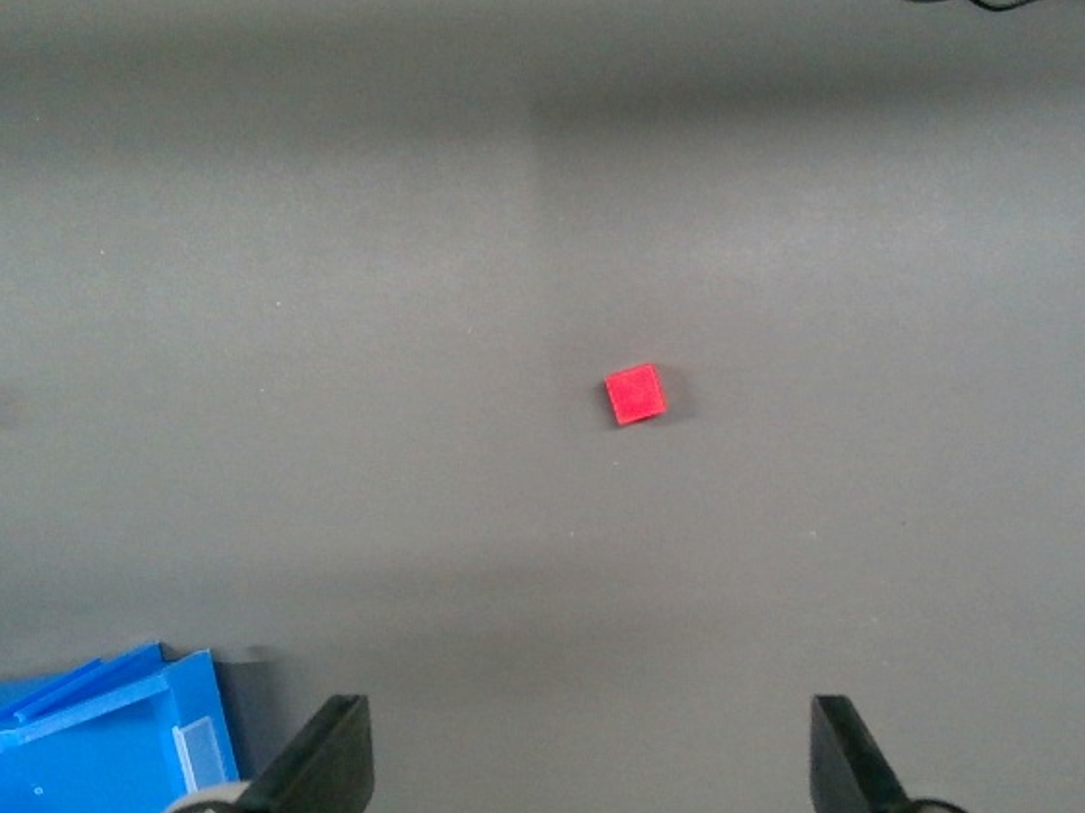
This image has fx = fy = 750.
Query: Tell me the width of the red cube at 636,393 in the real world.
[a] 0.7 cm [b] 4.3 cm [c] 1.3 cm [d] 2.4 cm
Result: b
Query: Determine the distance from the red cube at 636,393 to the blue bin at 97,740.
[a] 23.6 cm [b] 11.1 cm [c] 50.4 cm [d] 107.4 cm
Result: c
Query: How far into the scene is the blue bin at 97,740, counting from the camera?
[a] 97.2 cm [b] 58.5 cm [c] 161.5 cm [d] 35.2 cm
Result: b
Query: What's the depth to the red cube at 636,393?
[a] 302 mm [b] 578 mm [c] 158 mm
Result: b
